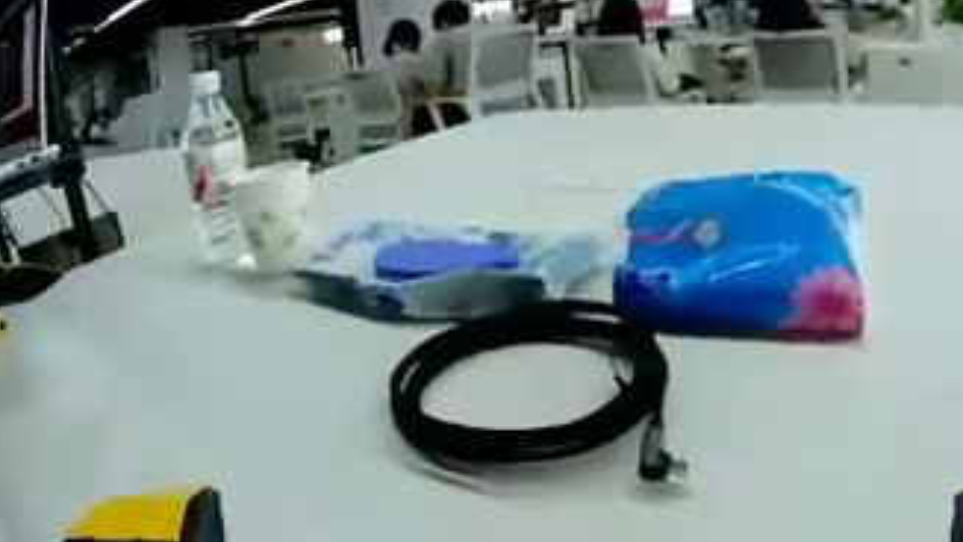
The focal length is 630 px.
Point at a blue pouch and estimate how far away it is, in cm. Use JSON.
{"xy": [743, 254], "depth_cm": 30.9}
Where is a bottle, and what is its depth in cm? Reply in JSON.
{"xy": [213, 139], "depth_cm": 47.8}
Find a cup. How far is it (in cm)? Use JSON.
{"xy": [266, 195], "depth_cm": 44.6}
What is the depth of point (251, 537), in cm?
19.2
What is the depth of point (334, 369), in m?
0.317
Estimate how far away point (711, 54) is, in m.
3.193
